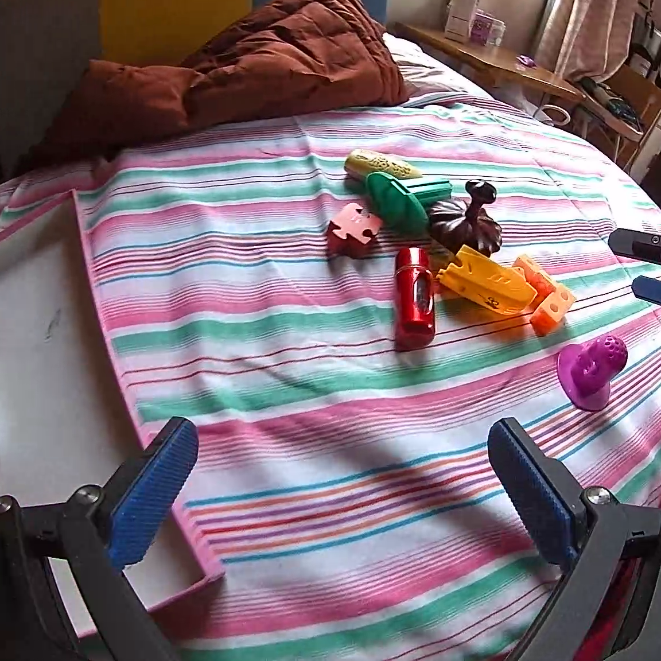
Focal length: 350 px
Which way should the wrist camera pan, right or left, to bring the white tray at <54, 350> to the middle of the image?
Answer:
left
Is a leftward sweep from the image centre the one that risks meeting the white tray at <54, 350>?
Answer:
yes
